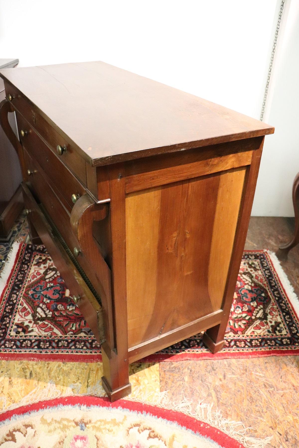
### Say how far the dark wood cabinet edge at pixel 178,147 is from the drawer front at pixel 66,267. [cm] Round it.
Around 68 centimetres.

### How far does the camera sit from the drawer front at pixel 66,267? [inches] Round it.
Around 74 inches.

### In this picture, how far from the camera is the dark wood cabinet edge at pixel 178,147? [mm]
Around 1421 millimetres.

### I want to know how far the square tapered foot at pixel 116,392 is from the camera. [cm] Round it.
Around 179 centimetres.

